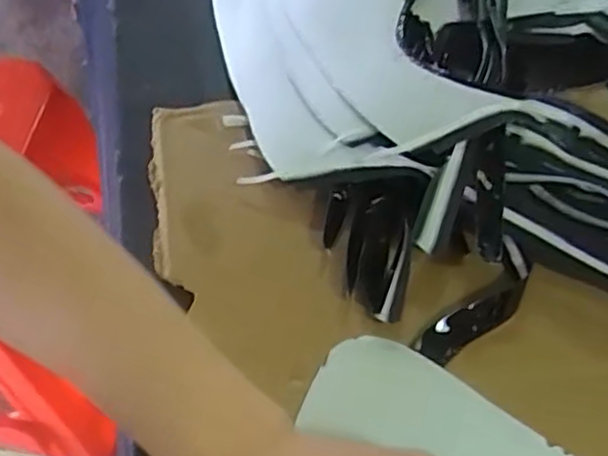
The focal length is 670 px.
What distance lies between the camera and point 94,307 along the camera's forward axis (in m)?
0.269

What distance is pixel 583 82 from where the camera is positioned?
442 millimetres

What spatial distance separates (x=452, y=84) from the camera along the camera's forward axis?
370 mm

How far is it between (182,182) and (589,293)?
0.732ft

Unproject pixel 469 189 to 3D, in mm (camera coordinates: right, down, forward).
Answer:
(84, -18, 351)

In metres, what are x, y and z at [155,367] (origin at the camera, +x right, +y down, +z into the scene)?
(-0.060, 0.057, 0.265)

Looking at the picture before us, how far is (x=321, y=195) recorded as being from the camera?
1.215 feet

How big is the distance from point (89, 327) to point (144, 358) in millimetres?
26

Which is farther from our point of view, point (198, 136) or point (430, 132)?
point (198, 136)

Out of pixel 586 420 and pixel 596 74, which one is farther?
pixel 596 74

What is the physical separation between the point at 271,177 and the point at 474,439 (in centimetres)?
16.9

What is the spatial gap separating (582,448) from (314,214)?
0.174 m

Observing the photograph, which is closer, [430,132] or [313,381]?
[313,381]

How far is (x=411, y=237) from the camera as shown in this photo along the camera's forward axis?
0.339 meters

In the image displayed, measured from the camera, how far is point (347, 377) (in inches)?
12.45

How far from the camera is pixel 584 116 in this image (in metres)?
0.373

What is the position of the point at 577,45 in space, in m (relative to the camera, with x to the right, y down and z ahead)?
(0.167, -0.110, 0.435)

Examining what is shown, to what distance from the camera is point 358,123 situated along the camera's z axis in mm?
368

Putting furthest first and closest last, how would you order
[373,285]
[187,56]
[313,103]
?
[187,56] > [313,103] > [373,285]

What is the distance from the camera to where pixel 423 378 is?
0.316 meters

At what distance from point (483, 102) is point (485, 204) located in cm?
5.5

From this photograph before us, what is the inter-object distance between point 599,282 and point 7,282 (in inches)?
11.05

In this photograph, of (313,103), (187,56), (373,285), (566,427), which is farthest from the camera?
(187,56)
